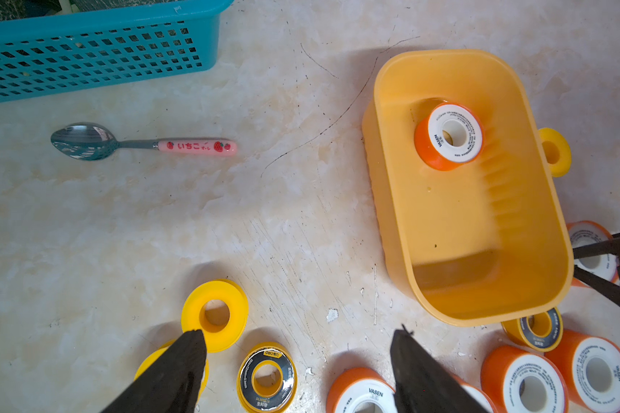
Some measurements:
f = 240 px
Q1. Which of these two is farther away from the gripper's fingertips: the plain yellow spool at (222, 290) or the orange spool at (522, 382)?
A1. orange spool

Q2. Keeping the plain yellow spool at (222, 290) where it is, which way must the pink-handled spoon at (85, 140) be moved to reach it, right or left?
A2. right

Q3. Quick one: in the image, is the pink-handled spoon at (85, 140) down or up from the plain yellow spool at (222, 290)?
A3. up

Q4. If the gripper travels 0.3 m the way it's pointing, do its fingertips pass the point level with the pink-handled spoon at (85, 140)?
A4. yes

